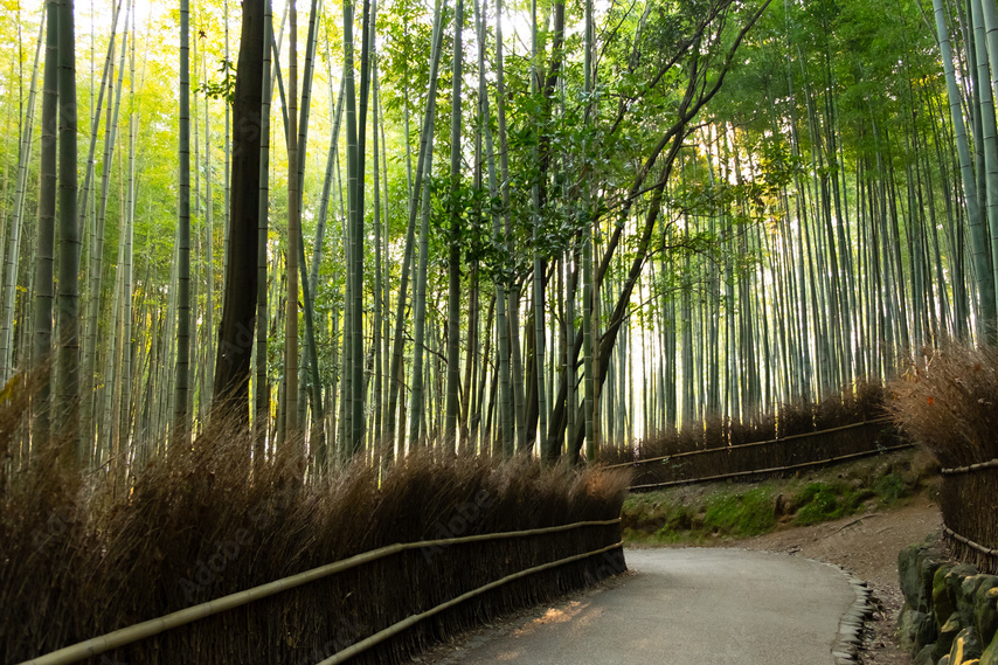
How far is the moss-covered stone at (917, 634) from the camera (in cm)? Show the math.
Edge pixels: (910, 608), (910, 657)
Physical size ≈ 22.4 cm
Apparent size = 657 - 608 = 49 px
Focal length ≈ 810 px
Distance = focal length · physical size / apparent size = 810 · 22.4 / 49 = 370.3 cm
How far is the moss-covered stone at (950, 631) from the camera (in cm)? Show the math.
Edge pixels: (959, 614), (936, 653)
Physical size ≈ 17.3 cm
Apparent size = √((959 - 936)² + (653 - 614)²) = 45 px
Distance = focal length · physical size / apparent size = 810 · 17.3 / 45 = 311.4 cm
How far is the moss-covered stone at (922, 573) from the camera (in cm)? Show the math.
Edge pixels: (921, 543), (921, 611)
Physical size ≈ 33.9 cm
Apparent size = 611 - 543 = 68 px
Distance = focal length · physical size / apparent size = 810 · 33.9 / 68 = 403.8 cm
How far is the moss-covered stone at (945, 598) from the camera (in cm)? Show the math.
Edge pixels: (939, 567), (945, 621)
Physical size ≈ 22.4 cm
Apparent size = √((945 - 939)² + (621 - 567)²) = 54 px
Distance = focal length · physical size / apparent size = 810 · 22.4 / 54 = 336.0 cm
